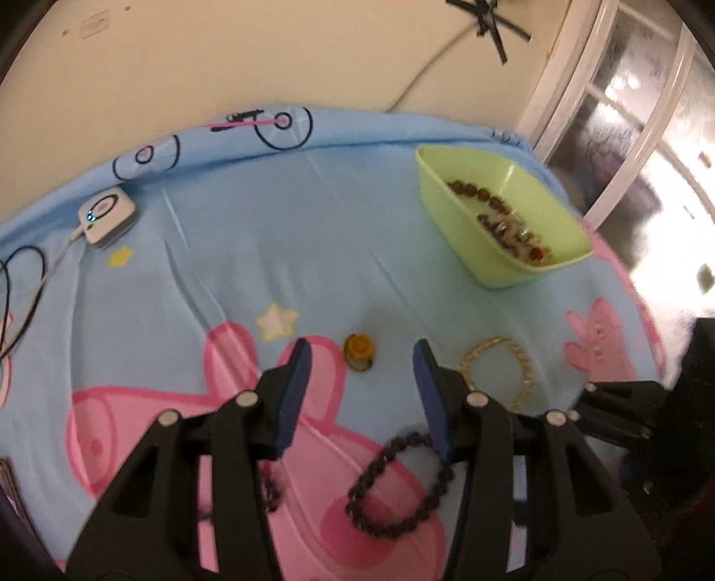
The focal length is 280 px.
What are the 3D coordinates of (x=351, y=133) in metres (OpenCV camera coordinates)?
(-0.011, -0.183, 0.302)

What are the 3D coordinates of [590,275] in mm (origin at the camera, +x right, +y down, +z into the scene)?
(310, -9, 277)

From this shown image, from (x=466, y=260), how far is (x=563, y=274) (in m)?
0.15

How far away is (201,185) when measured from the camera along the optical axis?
22.8 cm

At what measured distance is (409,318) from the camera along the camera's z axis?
0.619 feet

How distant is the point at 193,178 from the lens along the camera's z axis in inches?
9.11

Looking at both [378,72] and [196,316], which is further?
[378,72]

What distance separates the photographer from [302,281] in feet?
0.62

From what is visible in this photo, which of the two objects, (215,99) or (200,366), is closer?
(200,366)

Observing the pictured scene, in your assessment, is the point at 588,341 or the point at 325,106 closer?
the point at 588,341

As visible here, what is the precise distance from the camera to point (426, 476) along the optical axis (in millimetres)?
128

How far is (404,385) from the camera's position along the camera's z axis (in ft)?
0.52

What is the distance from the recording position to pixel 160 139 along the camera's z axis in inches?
8.14

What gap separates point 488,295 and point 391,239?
9.5cm

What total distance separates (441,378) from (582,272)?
322 mm

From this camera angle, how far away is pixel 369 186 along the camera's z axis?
27.2cm

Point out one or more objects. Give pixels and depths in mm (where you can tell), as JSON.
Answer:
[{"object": "white charger", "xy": [106, 215]}, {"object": "green tray", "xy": [501, 268], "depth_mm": 182}, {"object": "pale yellow bead bracelet", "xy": [496, 371]}, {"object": "amber ring", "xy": [359, 351]}, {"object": "dark bead bracelet", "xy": [398, 483]}]

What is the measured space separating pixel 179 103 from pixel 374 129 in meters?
0.24
